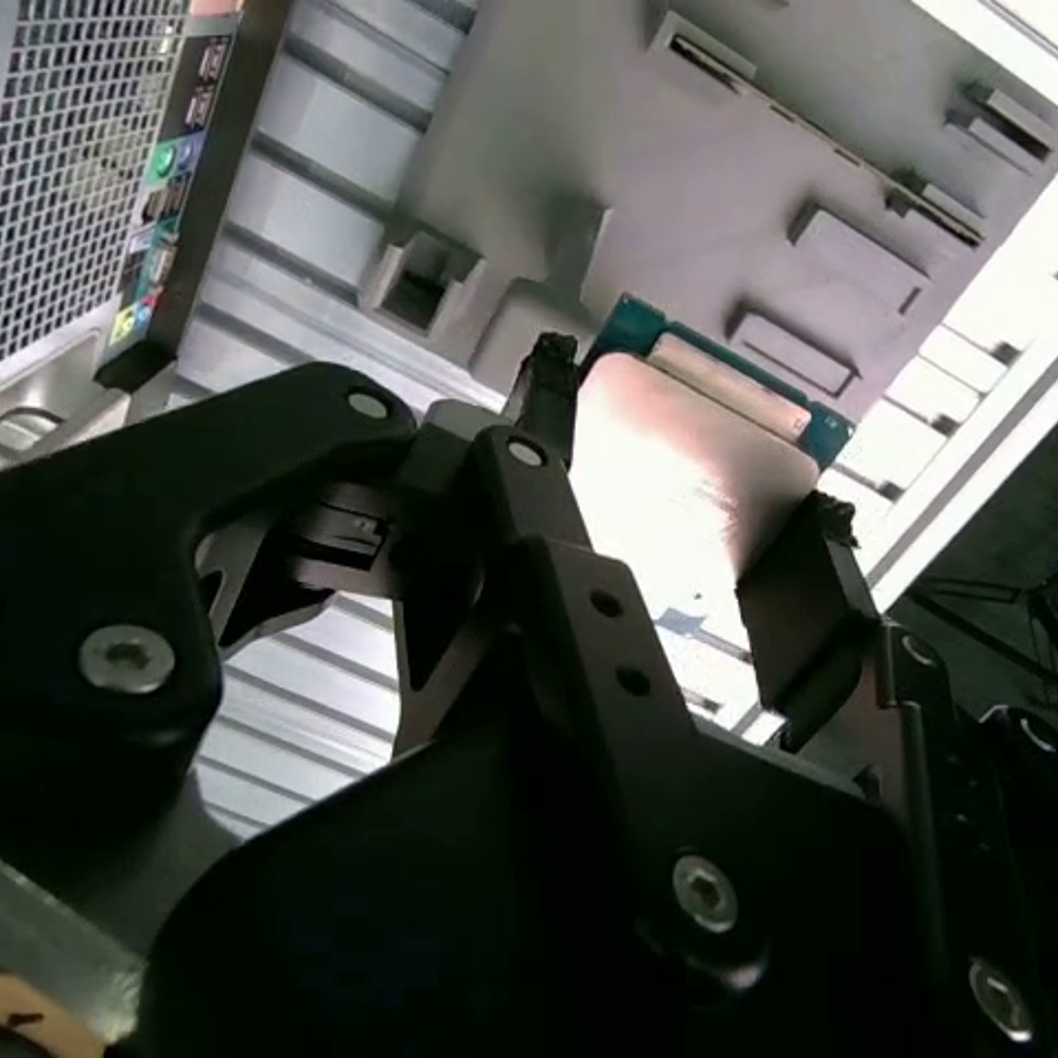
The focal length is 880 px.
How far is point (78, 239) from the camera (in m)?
0.279
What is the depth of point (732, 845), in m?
0.067
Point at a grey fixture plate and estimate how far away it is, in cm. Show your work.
Location: (574, 115)
Edge pixels: (410, 169), (1016, 221)
Apparent size = √((1016 − 410)² + (221 − 169)²) = 608 px
Real size ≈ 24.1 cm
Depth = focal length × real size ÷ apparent size = 880 × 24.1 ÷ 608 = 34.9 cm
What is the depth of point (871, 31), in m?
0.313
